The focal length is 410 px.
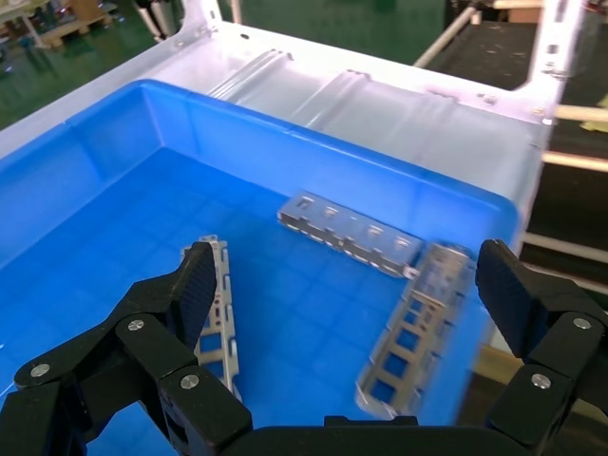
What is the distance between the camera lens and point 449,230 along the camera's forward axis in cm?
30.2

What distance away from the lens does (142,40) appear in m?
3.613

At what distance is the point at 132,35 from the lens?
3.697 metres

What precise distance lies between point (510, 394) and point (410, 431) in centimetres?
2.4

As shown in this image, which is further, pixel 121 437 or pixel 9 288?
pixel 9 288

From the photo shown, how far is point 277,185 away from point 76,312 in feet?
0.618

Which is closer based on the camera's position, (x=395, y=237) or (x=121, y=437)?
(x=121, y=437)

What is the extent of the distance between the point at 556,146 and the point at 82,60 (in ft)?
12.029

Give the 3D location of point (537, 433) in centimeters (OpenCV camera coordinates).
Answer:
(4.1, 3.6, 7.1)

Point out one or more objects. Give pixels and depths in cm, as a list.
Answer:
- tabbed plate (351, 234): 32.5 cm
- ladder-like bar (411, 328): 27.2 cm

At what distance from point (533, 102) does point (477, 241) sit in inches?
8.92

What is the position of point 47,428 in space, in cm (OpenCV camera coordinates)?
(-4.8, 3.7, 7.8)

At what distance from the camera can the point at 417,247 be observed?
314mm

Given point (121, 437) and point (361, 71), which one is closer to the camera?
point (121, 437)

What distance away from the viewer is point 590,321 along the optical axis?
4.00 inches

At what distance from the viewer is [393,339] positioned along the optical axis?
0.269 meters

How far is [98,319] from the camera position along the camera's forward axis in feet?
0.993

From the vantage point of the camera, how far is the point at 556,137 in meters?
0.878
